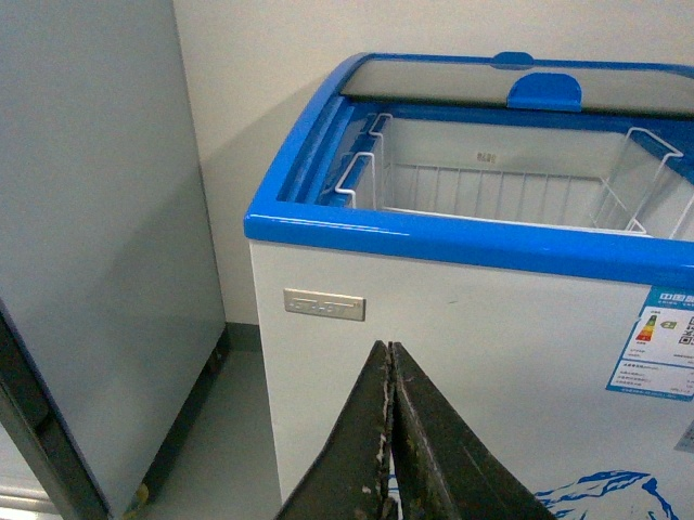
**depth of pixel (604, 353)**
348 millimeters

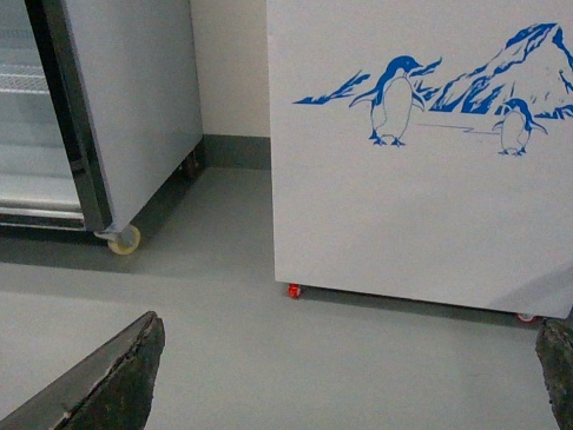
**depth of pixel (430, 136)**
642 millimeters

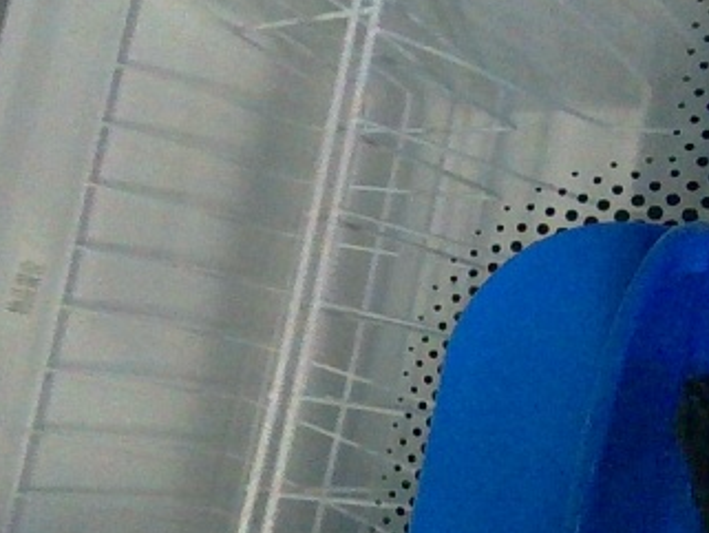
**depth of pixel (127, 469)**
586 millimeters

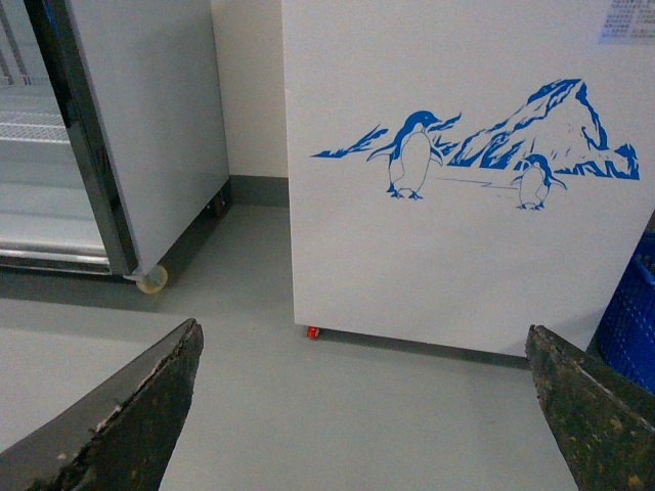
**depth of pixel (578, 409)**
81 millimeters

